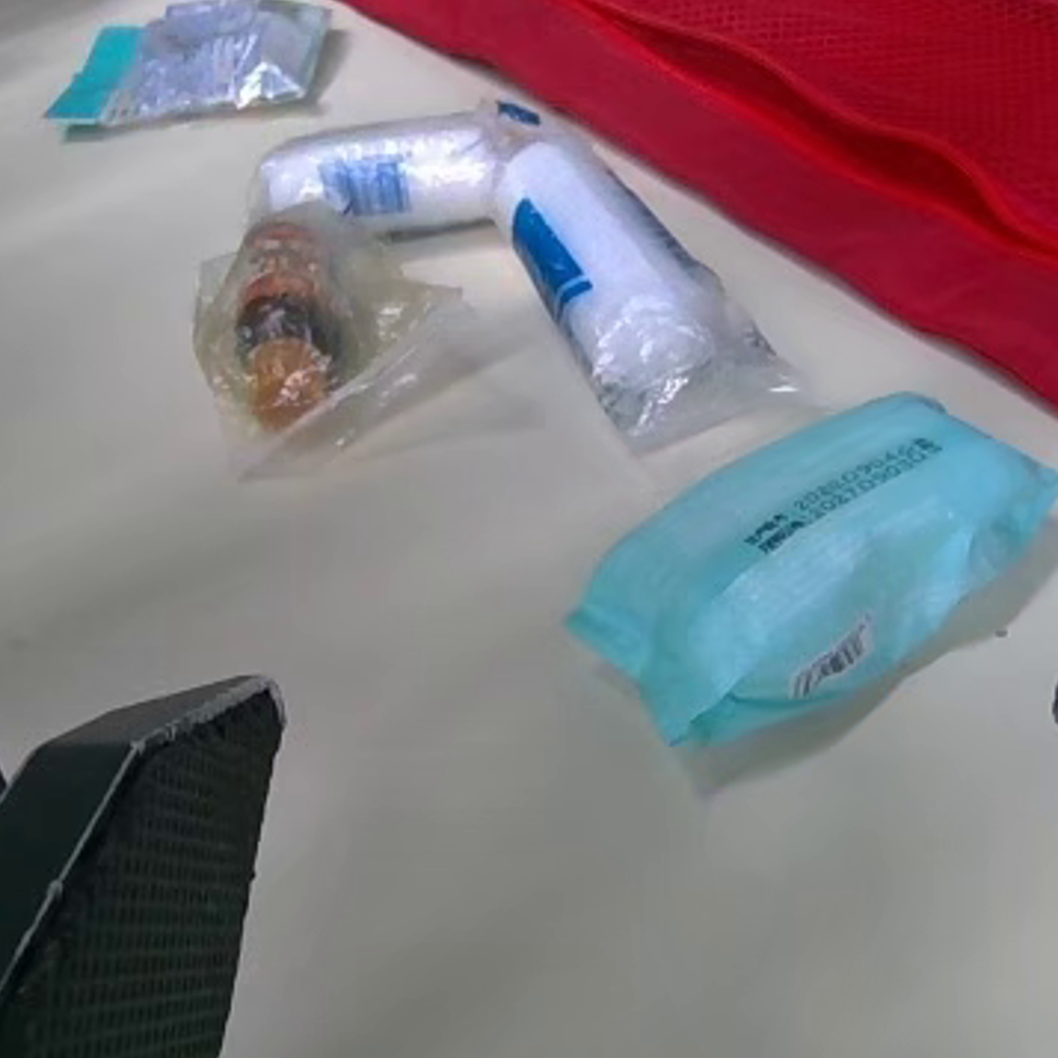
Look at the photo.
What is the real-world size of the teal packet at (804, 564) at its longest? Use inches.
3.4
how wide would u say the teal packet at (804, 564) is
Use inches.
2.0
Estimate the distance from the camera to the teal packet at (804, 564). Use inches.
8.3
